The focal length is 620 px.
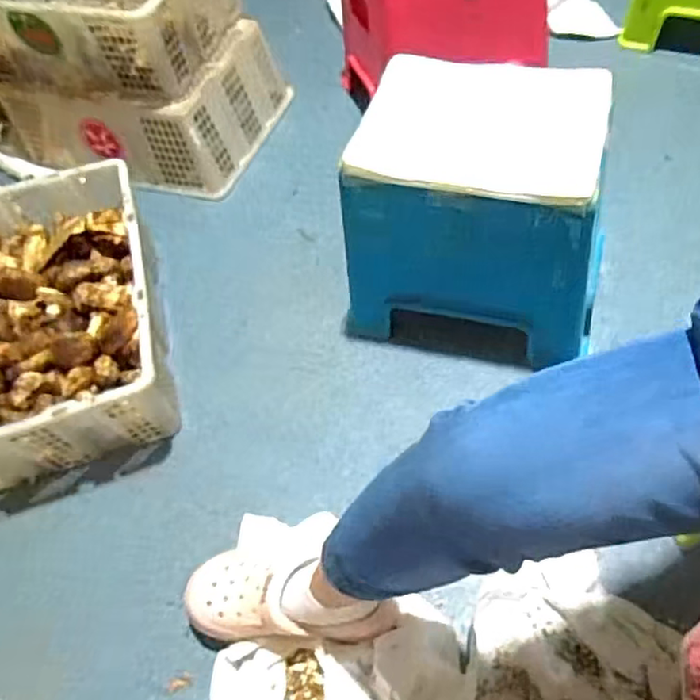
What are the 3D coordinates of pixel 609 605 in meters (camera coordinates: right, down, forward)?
(0.309, 0.305, 0.697)

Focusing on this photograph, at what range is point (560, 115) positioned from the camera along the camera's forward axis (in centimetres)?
74.8

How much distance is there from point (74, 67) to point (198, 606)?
0.91 metres

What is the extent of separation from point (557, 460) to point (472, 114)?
0.57 metres

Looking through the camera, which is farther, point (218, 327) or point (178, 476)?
point (218, 327)

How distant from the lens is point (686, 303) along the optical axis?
924 millimetres

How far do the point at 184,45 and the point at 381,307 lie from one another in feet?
1.93

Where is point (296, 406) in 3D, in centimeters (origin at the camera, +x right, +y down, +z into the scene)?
(-7.5, 8.5, 92.9)

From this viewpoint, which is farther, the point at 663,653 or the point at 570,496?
the point at 663,653

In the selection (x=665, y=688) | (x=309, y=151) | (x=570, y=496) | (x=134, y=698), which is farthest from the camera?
(x=309, y=151)

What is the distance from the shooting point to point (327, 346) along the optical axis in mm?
977

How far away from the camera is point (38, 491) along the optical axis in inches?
35.92

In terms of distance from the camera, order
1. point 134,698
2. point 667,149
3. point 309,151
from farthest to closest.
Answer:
point 309,151 > point 667,149 > point 134,698

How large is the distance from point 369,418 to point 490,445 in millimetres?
556

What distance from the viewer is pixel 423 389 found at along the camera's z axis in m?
0.90

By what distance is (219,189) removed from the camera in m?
1.20

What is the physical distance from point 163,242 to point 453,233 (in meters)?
0.58

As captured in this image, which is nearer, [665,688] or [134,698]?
[665,688]

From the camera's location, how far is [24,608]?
0.82 meters

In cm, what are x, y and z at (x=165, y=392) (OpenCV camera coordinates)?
(-24.9, 6.1, 88.3)

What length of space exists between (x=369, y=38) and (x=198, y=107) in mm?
321

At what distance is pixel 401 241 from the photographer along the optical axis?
32.29 inches

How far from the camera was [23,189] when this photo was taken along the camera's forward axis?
1.04 meters
